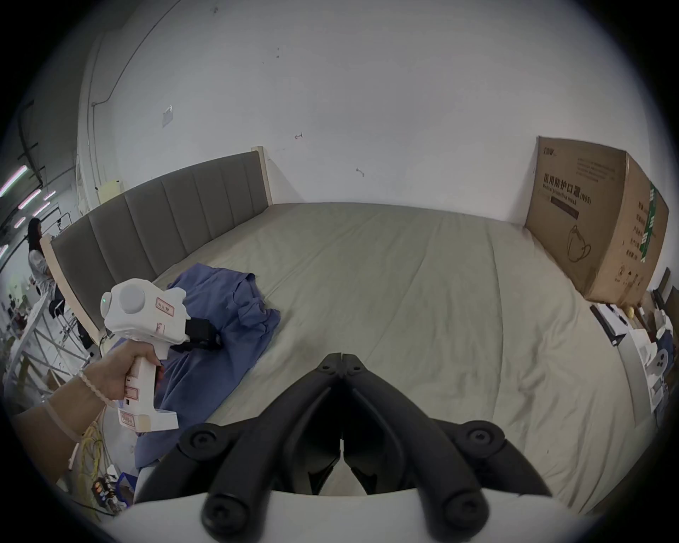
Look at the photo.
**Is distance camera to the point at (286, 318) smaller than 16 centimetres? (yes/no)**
no

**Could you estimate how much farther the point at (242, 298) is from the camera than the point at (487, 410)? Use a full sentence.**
Taking the point at (487, 410) as the reference, the point at (242, 298) is farther away by 21.1 centimetres.

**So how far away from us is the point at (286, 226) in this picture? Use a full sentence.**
As far as I can tell, the point at (286, 226) is 81.2 centimetres from the camera.

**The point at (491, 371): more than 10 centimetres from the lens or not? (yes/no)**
yes

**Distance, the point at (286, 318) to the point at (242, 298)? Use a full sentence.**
In the real scene, the point at (286, 318) and the point at (242, 298) are separated by 11.2 centimetres, point to point.

